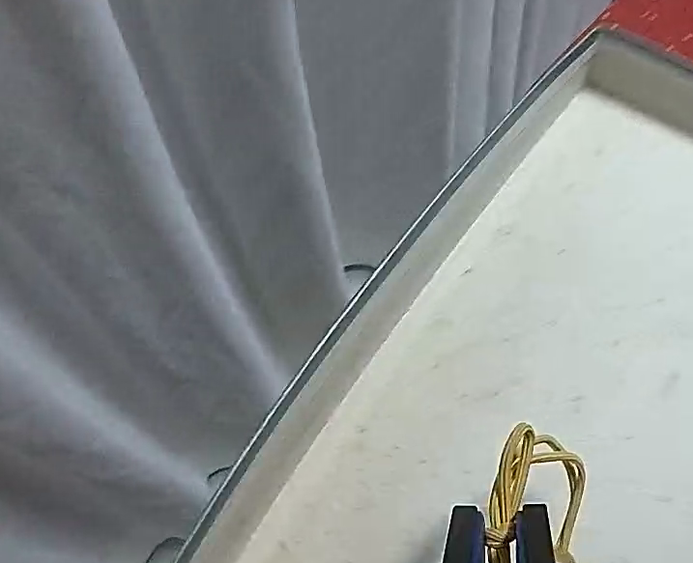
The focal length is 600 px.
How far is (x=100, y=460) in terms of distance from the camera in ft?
1.434

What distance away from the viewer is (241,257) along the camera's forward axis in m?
0.546

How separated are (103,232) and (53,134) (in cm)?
8.3

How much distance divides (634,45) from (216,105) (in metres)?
0.277

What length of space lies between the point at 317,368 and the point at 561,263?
10.1 centimetres

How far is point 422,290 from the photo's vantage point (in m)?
0.214

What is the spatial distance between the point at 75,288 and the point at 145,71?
0.477 feet

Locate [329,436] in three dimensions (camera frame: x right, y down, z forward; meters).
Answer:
(-0.007, 0.050, 0.190)

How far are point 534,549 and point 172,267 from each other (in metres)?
0.360

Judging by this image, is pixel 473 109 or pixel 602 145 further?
pixel 473 109

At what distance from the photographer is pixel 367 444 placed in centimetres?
18.6

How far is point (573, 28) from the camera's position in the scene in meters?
0.876

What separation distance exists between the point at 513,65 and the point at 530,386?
0.622 m

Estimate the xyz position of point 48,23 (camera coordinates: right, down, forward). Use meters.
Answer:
(-0.150, -0.126, 0.244)

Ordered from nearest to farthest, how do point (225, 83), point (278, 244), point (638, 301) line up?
point (638, 301), point (225, 83), point (278, 244)

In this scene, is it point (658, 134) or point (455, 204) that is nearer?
point (455, 204)

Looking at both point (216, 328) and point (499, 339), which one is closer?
point (499, 339)

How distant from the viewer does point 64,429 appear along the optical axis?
388 mm

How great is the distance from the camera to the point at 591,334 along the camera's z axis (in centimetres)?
19.3

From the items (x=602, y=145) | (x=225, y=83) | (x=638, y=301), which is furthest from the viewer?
(x=225, y=83)

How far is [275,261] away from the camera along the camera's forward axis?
562 millimetres

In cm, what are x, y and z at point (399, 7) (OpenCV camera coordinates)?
(3.3, -23.4, 47.1)

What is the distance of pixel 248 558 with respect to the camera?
0.566ft
